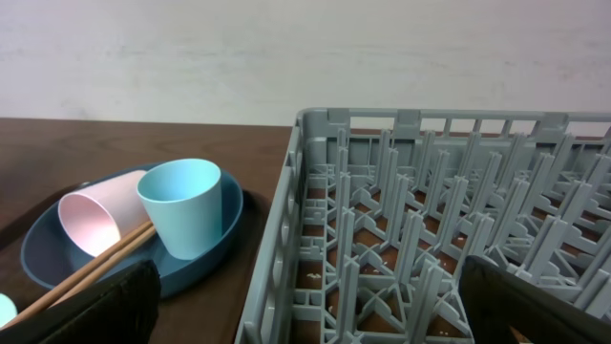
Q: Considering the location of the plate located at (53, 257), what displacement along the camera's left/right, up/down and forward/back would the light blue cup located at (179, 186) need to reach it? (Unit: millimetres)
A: Left: 111 mm / down: 66 mm / back: 23 mm
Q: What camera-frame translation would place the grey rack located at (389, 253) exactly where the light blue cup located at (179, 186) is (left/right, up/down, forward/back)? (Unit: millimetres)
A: Left: 216 mm / up: 70 mm / back: 5 mm
